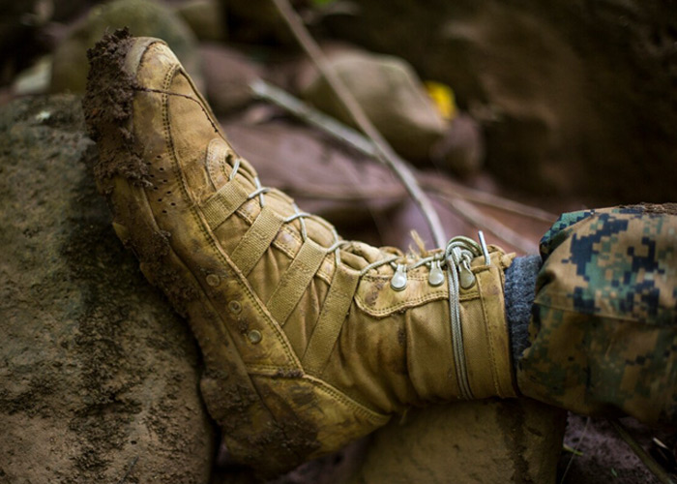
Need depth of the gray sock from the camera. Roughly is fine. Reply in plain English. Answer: The gray sock sits 55 centimeters from the camera.
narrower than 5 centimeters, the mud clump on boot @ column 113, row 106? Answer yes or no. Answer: Yes
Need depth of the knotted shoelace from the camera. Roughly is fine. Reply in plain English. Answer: In camera coordinates, the knotted shoelace has a depth of 60 centimeters.
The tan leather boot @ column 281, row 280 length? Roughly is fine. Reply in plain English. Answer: At its longest, the tan leather boot @ column 281, row 280 measures roughly 35 centimeters.
